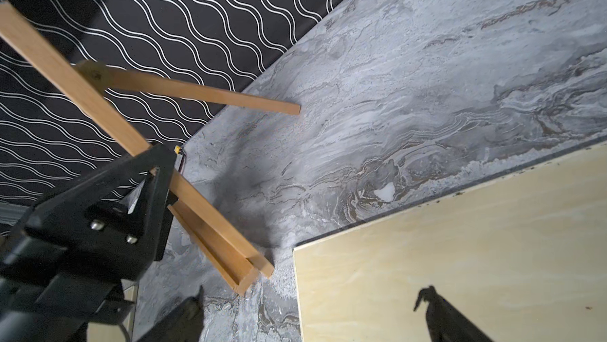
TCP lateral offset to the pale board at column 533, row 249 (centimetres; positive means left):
-15.7
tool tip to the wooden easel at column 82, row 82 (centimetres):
21.2
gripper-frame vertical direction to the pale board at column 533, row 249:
down
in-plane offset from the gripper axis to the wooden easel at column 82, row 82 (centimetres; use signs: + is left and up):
(16.7, 7.3)
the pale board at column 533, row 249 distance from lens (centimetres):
16.5
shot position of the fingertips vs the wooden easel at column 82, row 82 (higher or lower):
lower
